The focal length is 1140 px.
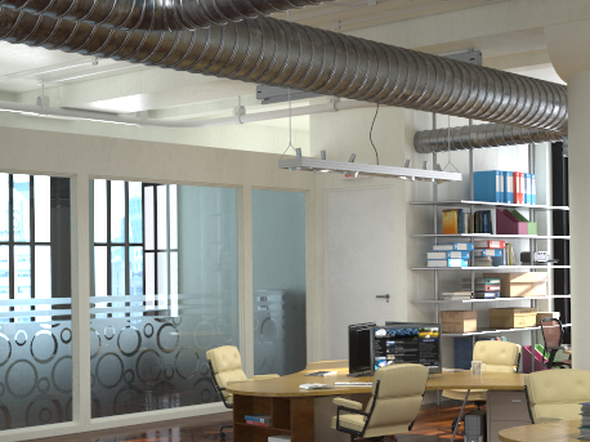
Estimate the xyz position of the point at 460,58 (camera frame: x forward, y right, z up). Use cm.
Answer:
(1214, 169, 168)

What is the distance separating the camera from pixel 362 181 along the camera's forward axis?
641 inches

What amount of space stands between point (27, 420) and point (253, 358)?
3.83m

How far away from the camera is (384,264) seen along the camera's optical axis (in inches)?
631

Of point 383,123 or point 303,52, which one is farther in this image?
point 383,123

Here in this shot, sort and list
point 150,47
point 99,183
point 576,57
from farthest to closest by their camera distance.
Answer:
point 99,183
point 576,57
point 150,47

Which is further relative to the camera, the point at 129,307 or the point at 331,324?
the point at 331,324

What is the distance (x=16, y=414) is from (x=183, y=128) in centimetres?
601

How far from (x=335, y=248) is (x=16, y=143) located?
5.59 m

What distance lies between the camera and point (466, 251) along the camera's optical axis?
630 inches

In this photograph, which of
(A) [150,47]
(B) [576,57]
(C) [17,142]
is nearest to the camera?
(A) [150,47]

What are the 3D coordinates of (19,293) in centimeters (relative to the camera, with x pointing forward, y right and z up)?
(1263, -311, -81)

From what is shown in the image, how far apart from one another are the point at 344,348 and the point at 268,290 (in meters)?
1.44

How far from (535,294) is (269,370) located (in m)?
4.16

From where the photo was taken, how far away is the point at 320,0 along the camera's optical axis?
6.43m

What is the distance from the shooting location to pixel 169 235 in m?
14.5

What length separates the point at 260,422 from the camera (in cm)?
1092

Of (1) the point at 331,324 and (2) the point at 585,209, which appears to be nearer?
(2) the point at 585,209

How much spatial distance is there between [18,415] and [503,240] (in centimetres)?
840

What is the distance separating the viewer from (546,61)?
1397 cm

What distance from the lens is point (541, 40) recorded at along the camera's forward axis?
1177cm

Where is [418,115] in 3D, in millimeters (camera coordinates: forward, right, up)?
(16129, 1670, 1458)

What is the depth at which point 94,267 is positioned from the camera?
13.5 metres
